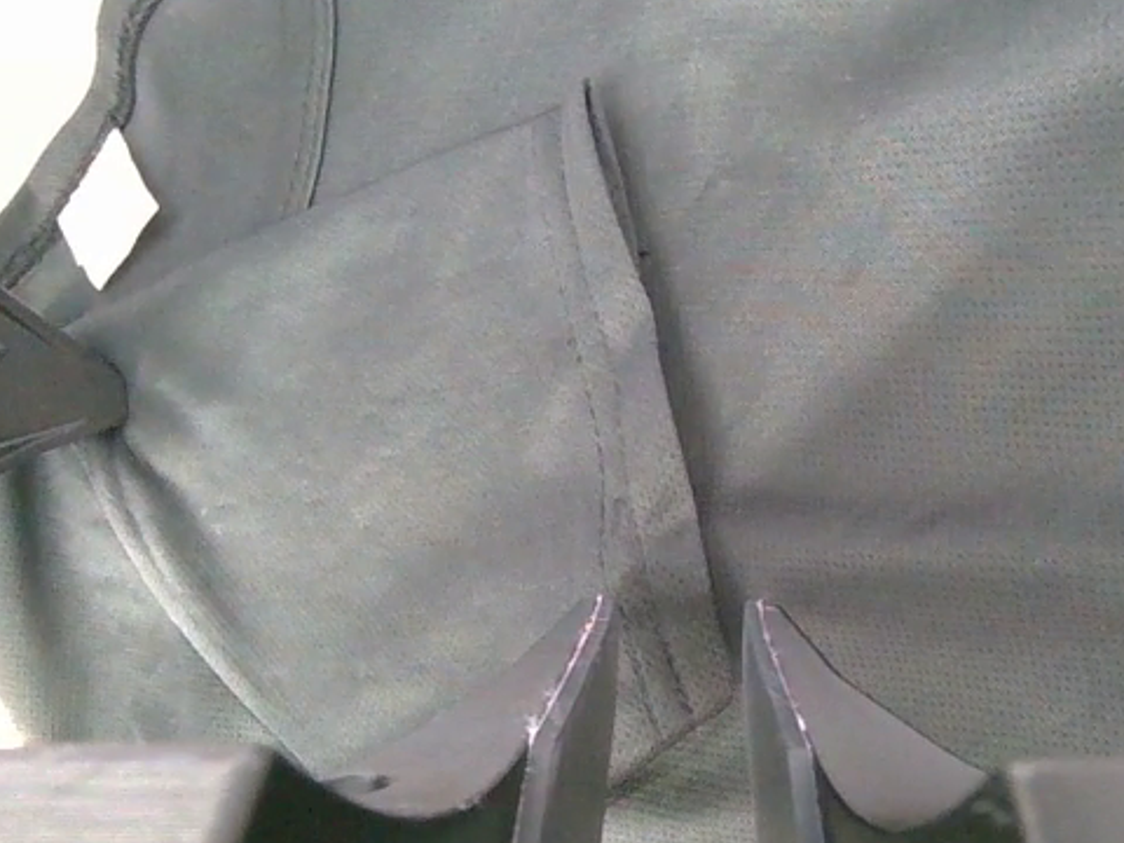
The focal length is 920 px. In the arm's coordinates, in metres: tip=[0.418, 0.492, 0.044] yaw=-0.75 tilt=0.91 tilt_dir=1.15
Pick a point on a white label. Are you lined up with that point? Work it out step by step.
White label: at (104, 221)
Going straight down, the gripper lands at: (710, 605)
Offset right in the picture ≈ -0.156 m
Offset up in the picture ≈ 0.083 m
Picture right, in the arm's axes = (cos(yaw), sin(yaw)) = (cos(-0.75), sin(-0.75)) = (0.732, -0.682)
Picture up, in the arm's axes = (-sin(yaw), cos(yaw)) = (0.682, 0.732)
Move = offset right × picture right + offset up × picture up = -0.156 × (0.732, -0.682) + 0.083 × (0.682, 0.732) = (-0.058, 0.167) m
Goal = tip + move = (0.418, 0.492) + (-0.058, 0.167) = (0.360, 0.659) m
Length of the move = √((-0.058)² + 0.167²) = 0.177 m
Lined up (within 0.02 m)? 0.177 ≥ 0.02, so no
